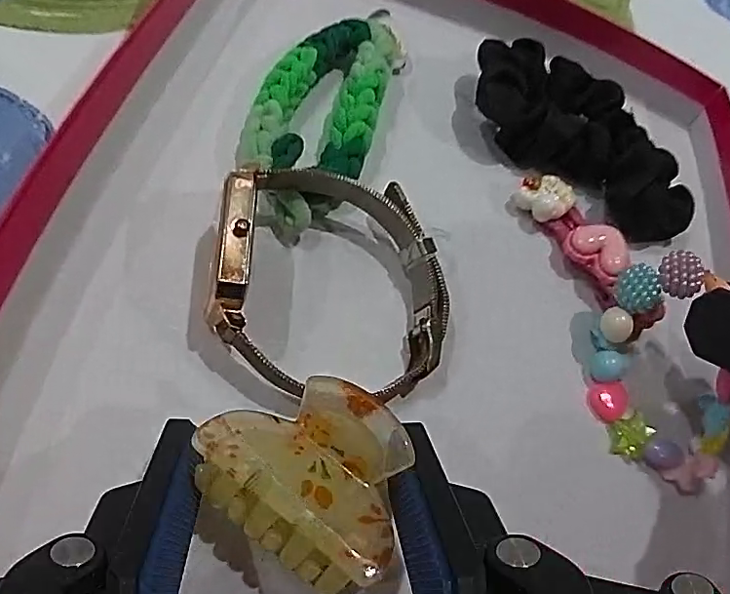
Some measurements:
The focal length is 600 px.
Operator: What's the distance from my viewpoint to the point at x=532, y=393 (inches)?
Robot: 5.9
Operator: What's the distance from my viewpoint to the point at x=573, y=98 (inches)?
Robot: 7.4
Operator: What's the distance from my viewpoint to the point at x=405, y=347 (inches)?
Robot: 5.8
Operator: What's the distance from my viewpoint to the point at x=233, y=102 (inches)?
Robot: 6.5
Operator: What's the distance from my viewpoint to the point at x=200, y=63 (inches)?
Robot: 6.6
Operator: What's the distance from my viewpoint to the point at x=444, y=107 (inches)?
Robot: 7.4
